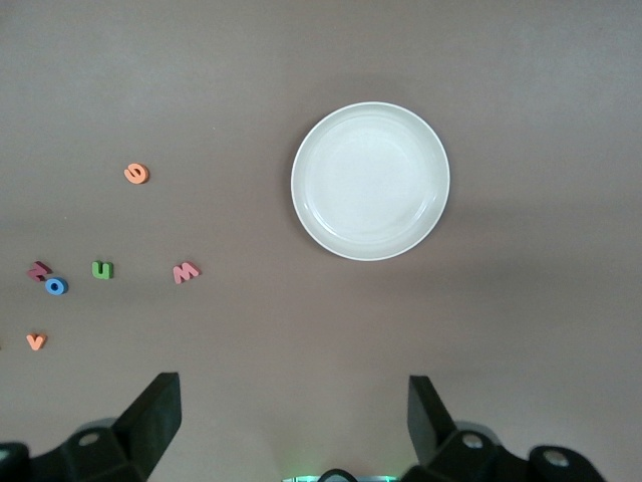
> how much sideways and how much vertical for the gripper to target the plate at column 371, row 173
Answer in a sentence.
For a straight-on approach to the plate, shift the end effector 3.0 inches to the right and 4.3 inches up.
> After going 6 inches forward, am I still short of the plate? (yes/no)
Yes.
